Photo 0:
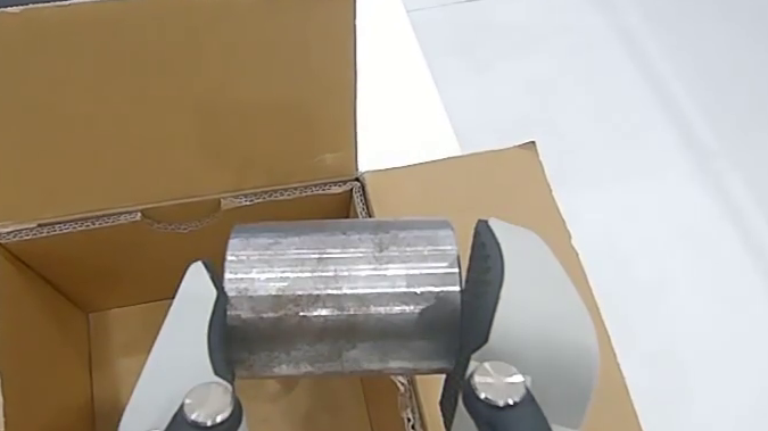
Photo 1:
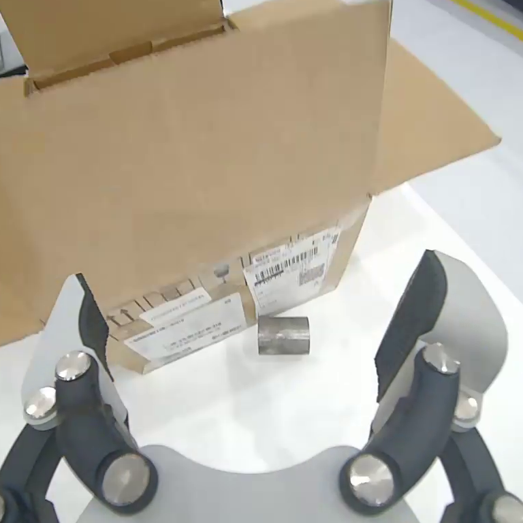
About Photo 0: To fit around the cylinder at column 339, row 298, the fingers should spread 3.3 centimetres.
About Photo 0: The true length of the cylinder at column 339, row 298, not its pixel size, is 4.8 centimetres.
